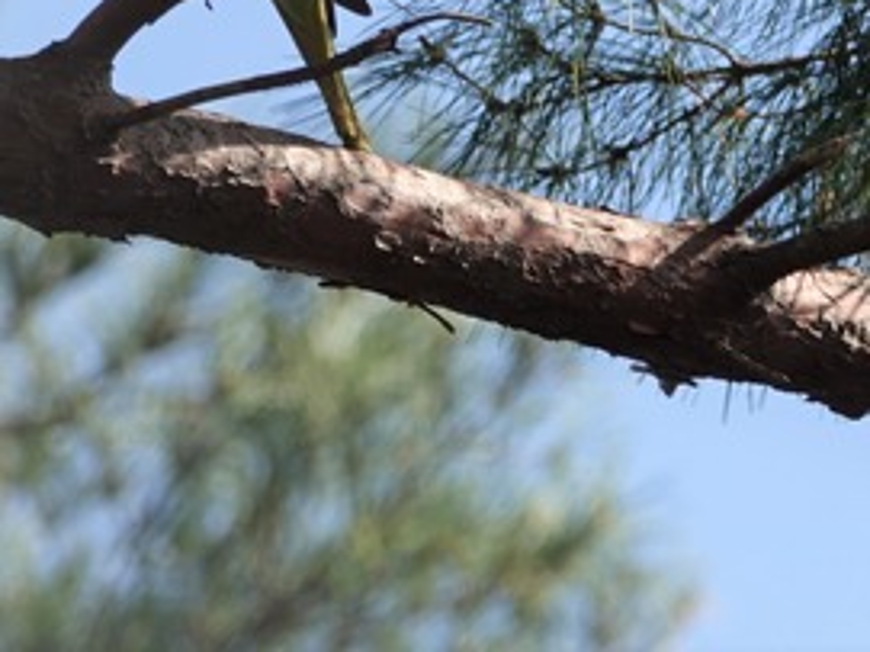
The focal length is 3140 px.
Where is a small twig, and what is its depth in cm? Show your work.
Position in the image: (277, 75)
Edge pixels: (101, 126), (489, 20)
Apparent size = sqrt((489 - 101)**2 + (126 - 20)**2) = 402 px
Real size ~ 29.6 cm
Distance from the camera = focal length * real size / apparent size = 3140 * 29.6 / 402 = 231.2 cm
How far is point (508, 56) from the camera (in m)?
3.045
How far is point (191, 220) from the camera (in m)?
2.380
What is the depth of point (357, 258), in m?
2.417
